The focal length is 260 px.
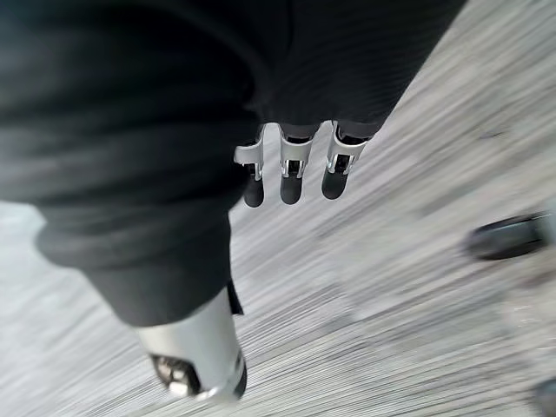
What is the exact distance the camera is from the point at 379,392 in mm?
603

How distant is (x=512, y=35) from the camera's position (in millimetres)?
512

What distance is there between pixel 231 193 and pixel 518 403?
2.321ft

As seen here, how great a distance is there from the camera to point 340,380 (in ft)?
2.13

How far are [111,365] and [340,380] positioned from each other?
1063 mm

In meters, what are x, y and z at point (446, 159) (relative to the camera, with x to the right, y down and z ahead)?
(0.371, -0.127, 0.559)

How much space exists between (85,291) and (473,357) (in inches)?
63.46

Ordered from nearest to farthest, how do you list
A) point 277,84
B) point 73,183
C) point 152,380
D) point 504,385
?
point 73,183 < point 277,84 < point 504,385 < point 152,380

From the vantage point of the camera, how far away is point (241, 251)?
83.1cm

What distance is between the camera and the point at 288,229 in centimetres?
74.3

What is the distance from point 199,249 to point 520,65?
73.8 centimetres

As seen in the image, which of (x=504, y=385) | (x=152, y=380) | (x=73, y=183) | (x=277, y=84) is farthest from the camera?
(x=152, y=380)

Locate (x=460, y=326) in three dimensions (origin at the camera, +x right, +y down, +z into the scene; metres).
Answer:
(0.378, 0.214, 0.530)

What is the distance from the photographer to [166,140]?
46 millimetres

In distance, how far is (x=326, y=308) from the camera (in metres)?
0.68

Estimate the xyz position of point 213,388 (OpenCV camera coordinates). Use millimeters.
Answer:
(-19, 56, 87)

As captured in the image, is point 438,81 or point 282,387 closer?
point 438,81

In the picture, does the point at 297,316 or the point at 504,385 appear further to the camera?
the point at 297,316

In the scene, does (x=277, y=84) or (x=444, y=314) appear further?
(x=444, y=314)

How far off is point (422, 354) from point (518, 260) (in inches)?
10.37

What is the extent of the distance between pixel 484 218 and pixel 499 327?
0.683ft

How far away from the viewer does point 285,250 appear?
74.5 cm

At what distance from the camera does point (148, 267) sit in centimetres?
6.0
